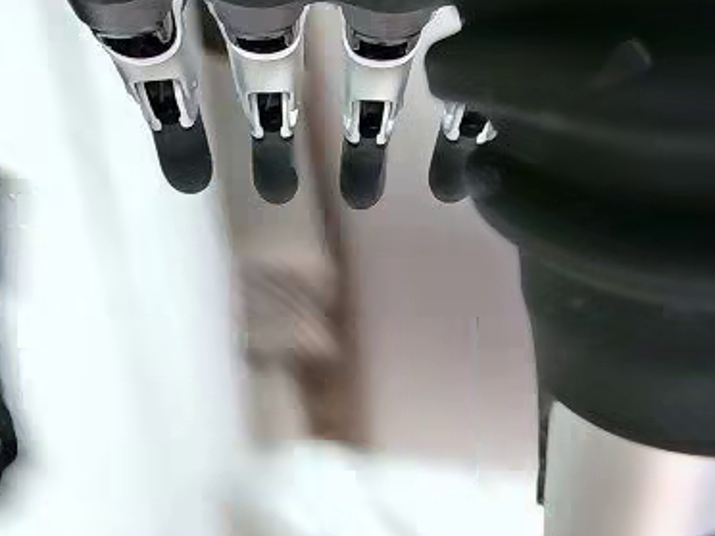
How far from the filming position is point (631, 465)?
0.221ft

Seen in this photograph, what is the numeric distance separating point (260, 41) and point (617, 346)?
0.363ft

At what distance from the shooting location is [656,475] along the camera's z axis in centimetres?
6.6

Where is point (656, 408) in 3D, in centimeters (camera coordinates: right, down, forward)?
(3.1, 1.5, 6.4)

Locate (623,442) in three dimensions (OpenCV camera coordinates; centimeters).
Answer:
(2.9, 1.9, 6.7)

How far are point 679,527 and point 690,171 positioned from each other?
0.130 feet

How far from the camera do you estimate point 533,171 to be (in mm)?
64

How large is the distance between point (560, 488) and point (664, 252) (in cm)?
3.6

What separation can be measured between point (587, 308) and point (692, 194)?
0.01 metres

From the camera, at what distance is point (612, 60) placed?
5.5cm

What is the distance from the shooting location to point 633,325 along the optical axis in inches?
2.43

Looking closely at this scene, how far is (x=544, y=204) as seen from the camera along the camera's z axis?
0.207 ft

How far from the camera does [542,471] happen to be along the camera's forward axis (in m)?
0.08

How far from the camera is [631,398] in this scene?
6.5cm

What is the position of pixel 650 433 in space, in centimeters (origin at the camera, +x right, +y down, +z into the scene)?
(3.1, 1.8, 6.5)

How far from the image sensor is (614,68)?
2.16 inches

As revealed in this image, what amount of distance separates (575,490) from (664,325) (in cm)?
2.7
